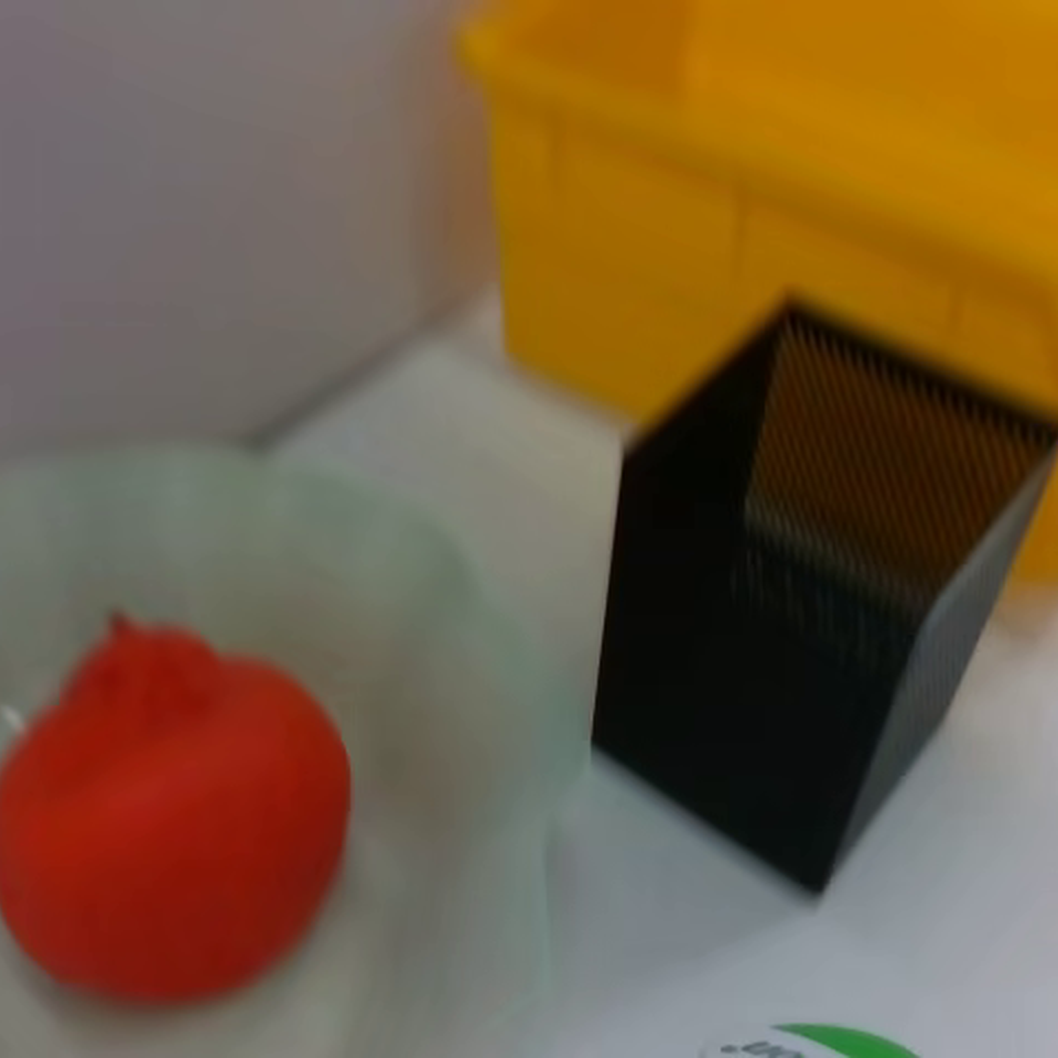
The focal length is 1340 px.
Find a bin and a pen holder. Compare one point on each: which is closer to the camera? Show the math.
Bin: at (880, 155), depth ≈ 47.7 cm
Pen holder: at (810, 594), depth ≈ 28.5 cm
Comparison: 28.5 < 47.7
Closer: pen holder
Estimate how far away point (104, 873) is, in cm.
29.2
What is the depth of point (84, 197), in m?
0.353
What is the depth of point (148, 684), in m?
0.336
